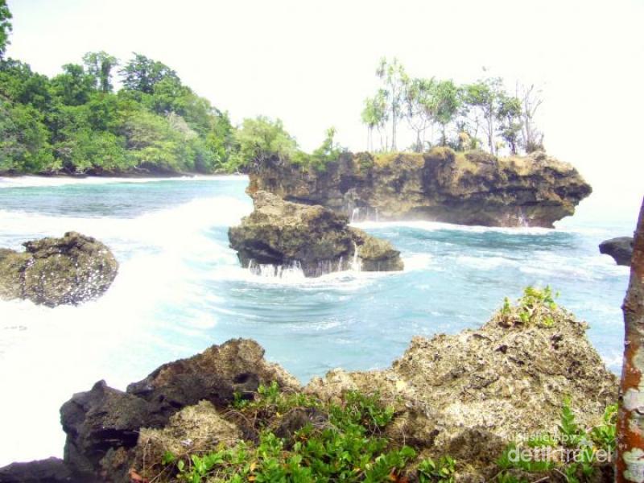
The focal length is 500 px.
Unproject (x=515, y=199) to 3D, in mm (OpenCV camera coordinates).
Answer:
(14199, -3100, 36312)

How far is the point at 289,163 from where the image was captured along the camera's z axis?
3619cm

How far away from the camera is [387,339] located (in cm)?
1147

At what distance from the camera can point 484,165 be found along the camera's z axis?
35.9 m

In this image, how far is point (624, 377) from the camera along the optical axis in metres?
2.14

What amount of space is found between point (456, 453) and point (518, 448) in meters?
0.37

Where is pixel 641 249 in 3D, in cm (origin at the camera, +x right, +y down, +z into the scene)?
(134, 4, 208)

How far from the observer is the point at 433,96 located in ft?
146

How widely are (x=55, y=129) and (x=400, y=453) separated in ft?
179

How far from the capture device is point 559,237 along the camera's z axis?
31484 millimetres

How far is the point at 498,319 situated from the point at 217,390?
2.78 metres

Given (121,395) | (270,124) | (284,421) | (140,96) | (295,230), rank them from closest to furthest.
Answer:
(284,421) → (121,395) → (295,230) → (270,124) → (140,96)

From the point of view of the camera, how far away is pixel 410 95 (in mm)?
45938

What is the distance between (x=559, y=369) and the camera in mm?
4309

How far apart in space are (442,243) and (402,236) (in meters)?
3.34

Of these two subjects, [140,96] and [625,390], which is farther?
[140,96]

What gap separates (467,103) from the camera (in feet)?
147

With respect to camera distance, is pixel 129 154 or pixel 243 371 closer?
pixel 243 371

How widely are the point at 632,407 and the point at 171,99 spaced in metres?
82.1

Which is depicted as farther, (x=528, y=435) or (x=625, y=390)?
(x=528, y=435)

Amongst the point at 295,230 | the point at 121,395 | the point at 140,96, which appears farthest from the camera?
the point at 140,96

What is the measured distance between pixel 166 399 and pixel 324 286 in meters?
12.4

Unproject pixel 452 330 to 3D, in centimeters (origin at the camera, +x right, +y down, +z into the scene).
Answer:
(317, 216, 1201)
